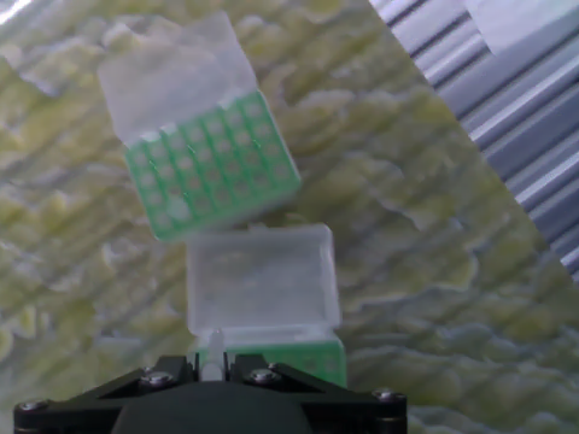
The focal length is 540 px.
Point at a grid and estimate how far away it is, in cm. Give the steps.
Position in the image: (212, 169)
Edge pixels: (140, 197), (282, 141)
Apparent size = sqrt((282 - 140)^2 + (197 - 141)^2) = 153 px
Physical size ≈ 12.4 cm
Depth = focal length * physical size / apparent size = 540 * 12.4 / 153 = 43.8 cm
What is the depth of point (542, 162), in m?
0.553
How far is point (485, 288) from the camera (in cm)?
56.1
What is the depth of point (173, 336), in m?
0.586
